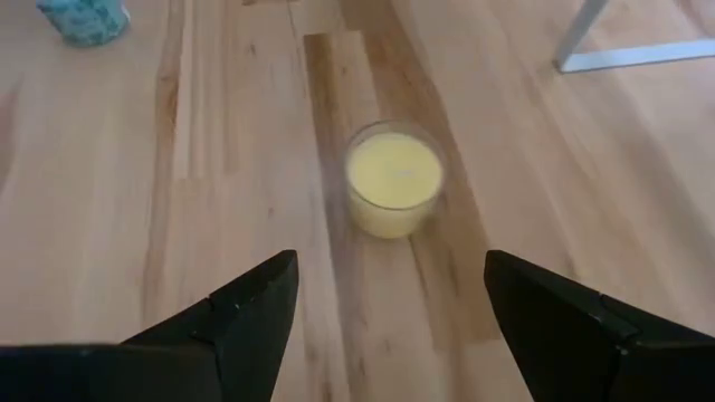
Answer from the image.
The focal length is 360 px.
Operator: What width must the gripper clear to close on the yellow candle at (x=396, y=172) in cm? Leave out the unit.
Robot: 4.4
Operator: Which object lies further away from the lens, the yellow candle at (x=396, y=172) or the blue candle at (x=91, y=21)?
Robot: blue candle
